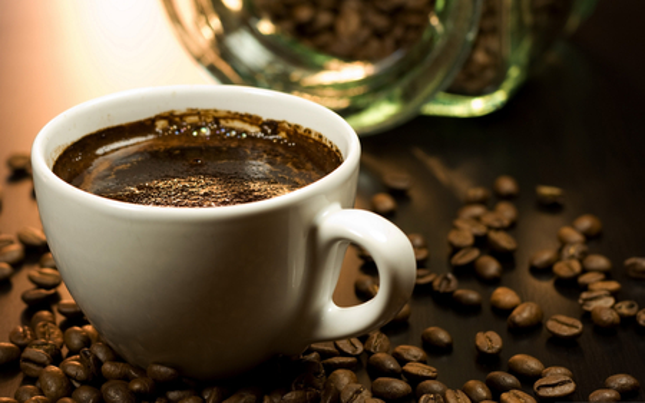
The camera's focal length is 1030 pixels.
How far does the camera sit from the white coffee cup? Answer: approximately 24.3 cm
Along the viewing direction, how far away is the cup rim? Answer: approximately 23.7 cm
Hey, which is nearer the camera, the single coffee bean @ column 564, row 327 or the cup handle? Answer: the cup handle
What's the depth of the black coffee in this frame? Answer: approximately 29.6 cm
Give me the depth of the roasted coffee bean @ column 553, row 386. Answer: approximately 28.4 cm
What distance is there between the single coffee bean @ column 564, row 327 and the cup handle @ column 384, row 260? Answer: approximately 8.5 cm
